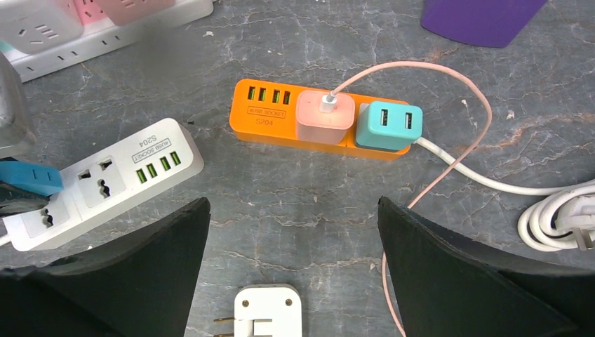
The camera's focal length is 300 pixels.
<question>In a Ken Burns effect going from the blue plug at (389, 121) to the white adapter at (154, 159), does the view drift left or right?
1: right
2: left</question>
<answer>2</answer>
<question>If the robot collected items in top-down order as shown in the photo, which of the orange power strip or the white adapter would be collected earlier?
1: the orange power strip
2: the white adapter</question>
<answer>1</answer>
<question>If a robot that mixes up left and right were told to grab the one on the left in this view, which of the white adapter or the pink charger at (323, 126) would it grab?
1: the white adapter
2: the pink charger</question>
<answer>2</answer>
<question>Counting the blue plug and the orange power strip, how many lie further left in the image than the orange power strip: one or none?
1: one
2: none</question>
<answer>2</answer>
